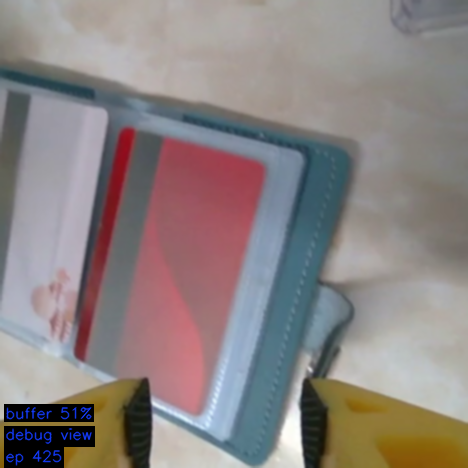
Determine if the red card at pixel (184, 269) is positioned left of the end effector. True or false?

true

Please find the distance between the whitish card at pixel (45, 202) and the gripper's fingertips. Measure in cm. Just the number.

12.8

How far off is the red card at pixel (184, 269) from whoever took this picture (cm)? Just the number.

17.1

